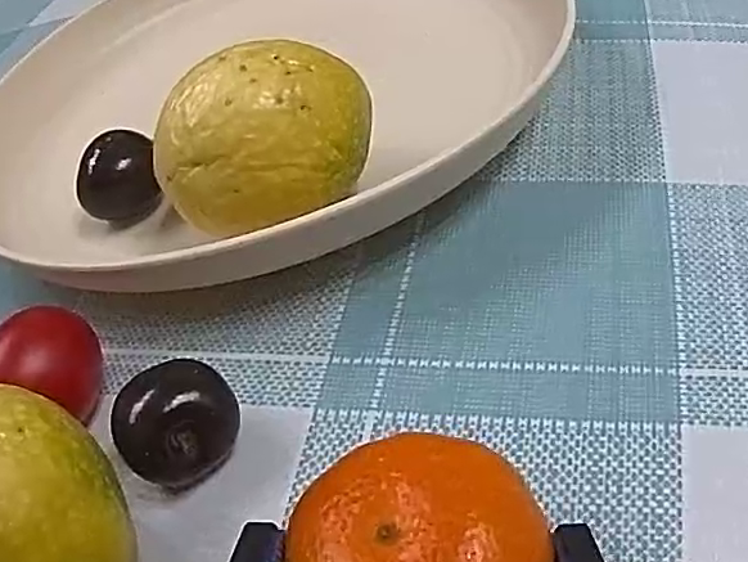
Query: If I drag the yellow guava straight toward the dark plum, which way does it move in the image, right or left?
Result: left
Query: If I put my fingers on the left side of the yellow guava, from the camera's view, are they between the yellow guava and the dark plum?
Result: yes
